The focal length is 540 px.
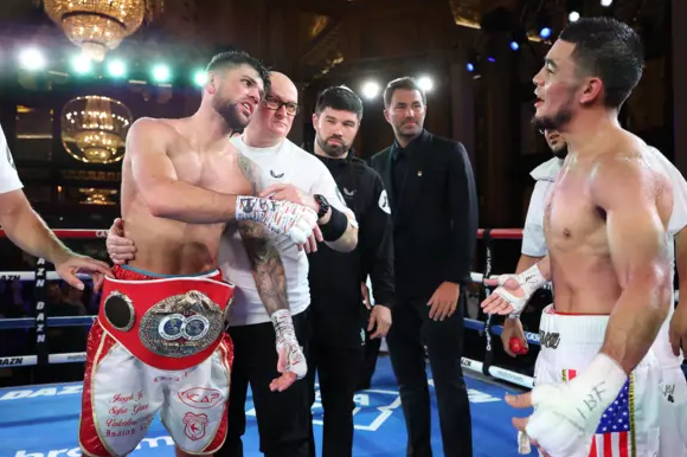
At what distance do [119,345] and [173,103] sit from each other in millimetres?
9111

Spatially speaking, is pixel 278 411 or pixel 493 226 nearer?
pixel 278 411

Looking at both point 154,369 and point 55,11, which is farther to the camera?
point 55,11

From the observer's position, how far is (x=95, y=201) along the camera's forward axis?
975cm

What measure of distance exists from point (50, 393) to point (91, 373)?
302 centimetres

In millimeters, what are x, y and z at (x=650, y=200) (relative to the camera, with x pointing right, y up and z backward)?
(653, 59, -1155)

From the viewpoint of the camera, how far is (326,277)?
2459 millimetres

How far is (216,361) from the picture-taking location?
1740 millimetres

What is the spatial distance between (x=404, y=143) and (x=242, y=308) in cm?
137

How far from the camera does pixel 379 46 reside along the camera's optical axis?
9.57 m

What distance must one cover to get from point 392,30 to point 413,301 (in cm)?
779

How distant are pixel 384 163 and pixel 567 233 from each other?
1738 millimetres

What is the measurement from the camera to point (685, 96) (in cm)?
605

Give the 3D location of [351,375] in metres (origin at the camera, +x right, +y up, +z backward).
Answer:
(0.03, -0.66, -2.45)

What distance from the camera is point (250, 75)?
1.75 metres

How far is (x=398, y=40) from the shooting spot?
31.0 ft

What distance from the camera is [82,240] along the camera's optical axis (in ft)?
24.7

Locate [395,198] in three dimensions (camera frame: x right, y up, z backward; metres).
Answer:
(0.28, 0.16, -2.90)

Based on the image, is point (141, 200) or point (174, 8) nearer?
point (141, 200)

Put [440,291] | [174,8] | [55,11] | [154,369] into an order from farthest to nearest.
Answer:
[174,8], [55,11], [440,291], [154,369]

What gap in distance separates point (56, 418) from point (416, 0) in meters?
8.20

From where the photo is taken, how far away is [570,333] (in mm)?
1335

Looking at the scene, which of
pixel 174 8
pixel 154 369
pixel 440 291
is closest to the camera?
pixel 154 369
